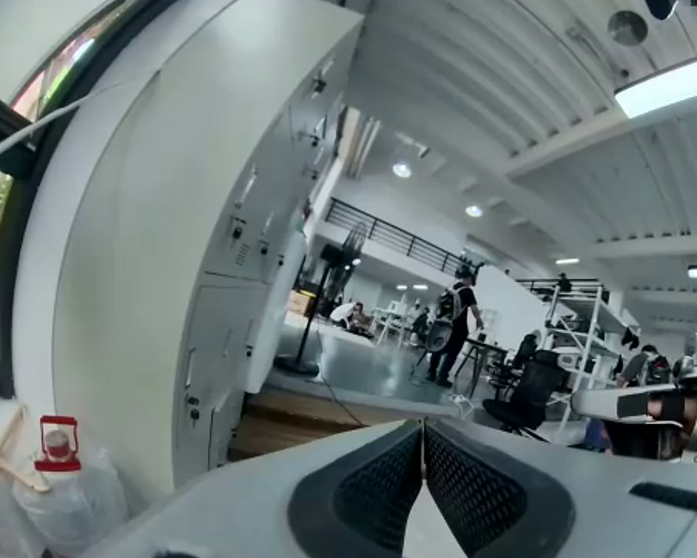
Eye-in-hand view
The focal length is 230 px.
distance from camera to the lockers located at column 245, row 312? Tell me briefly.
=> The lockers located at column 245, row 312 sit about 0.96m away.
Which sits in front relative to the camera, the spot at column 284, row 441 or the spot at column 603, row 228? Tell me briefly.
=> The spot at column 284, row 441.
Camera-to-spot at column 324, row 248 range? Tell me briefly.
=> Somewhere near 2.08m.
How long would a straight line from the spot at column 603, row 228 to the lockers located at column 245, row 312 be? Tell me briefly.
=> About 3.79m apart.
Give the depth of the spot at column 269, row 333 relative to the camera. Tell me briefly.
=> Maybe 1.39m.
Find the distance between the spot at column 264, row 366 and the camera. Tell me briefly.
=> Somewhere near 1.45m.
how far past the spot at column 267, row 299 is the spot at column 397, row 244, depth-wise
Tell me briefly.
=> My estimate is 4.54m.
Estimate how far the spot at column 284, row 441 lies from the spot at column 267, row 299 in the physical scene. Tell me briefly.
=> It's about 0.84m.
